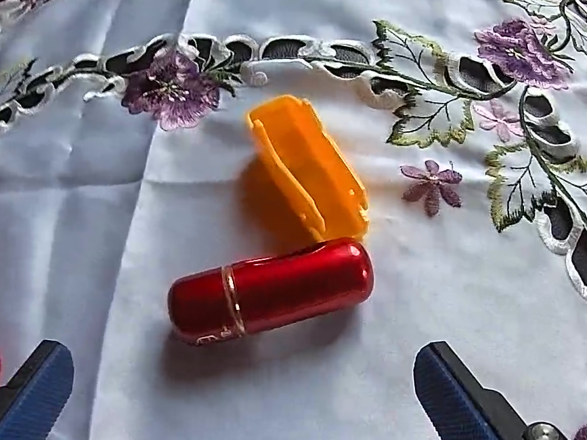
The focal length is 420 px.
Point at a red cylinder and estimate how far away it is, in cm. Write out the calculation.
Location: (247, 297)
Opposite edges: (170, 317), (372, 266)
Size in the image = sqrt((372 - 170)**2 + (317 - 266)**2) = 208 px
Actual size ~ 7.1 cm
Distance from the camera = focal length * actual size / size in the image = 420 * 7.1 / 208 = 14.3 cm
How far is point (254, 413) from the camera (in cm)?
13.6
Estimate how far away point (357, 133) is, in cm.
18.4
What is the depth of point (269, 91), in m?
0.204
